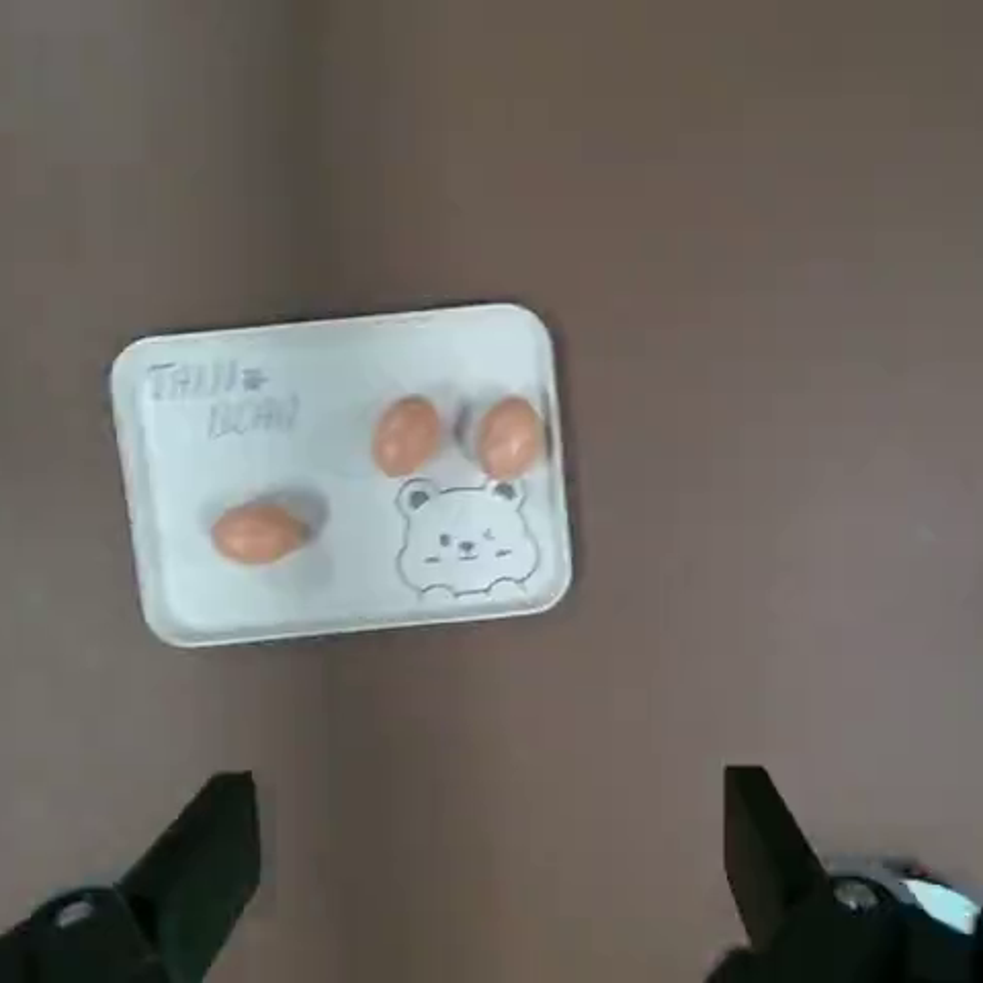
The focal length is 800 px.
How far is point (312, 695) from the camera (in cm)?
58.2
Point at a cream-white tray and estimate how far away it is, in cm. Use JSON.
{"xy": [324, 594], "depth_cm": 57.6}
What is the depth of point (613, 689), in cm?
58.7
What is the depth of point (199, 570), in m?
0.57
